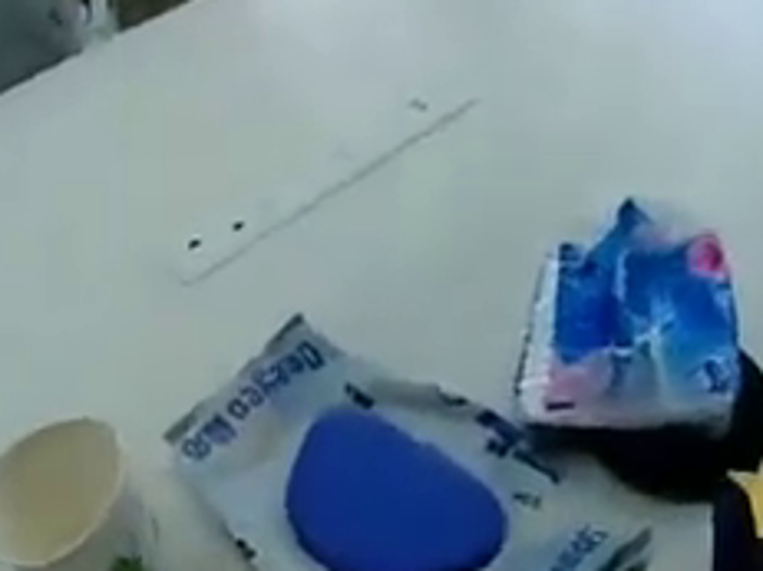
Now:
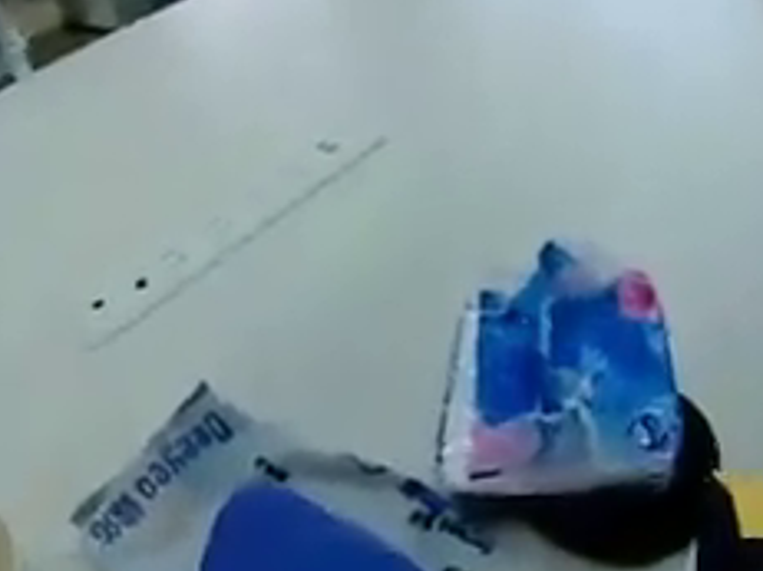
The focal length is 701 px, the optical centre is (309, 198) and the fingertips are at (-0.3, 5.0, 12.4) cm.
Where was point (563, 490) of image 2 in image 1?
[631, 425]
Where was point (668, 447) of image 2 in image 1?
[728, 391]
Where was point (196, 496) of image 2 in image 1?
[285, 419]
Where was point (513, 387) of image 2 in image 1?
[589, 331]
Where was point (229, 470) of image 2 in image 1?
[318, 395]
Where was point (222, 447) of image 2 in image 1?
[314, 374]
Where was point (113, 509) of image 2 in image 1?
[206, 429]
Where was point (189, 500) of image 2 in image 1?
[279, 422]
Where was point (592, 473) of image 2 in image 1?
[658, 411]
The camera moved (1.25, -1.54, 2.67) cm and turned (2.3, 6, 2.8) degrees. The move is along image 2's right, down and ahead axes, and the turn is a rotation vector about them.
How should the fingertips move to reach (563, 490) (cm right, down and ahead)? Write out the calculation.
Match in image 1: (631, 425)
Lens distortion: too large to triangulate
Depth ~ 25.0 cm
Right of the camera ~ 10.2 cm
Down from the camera ~ 11.7 cm
Offset = (right, down, depth) - fingertips = (10.2, 11.7, 25.0) - (-0.3, 5.0, 12.4) = (10.5, 6.7, 12.6) cm
Would closing now pinch that exact spot? no
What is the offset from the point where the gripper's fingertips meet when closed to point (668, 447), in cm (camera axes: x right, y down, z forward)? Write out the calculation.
Match in image 1: (728, 391)
Lens distortion: too large to triangulate
Depth ~ 23.9 cm
Right of the camera ~ 14.2 cm
Down from the camera ~ 9.8 cm
Offset = (right, down, depth) - fingertips = (14.2, 9.8, 23.9) - (-0.3, 5.0, 12.4) = (14.5, 4.8, 11.5) cm
Would closing now pinch that exact spot? no
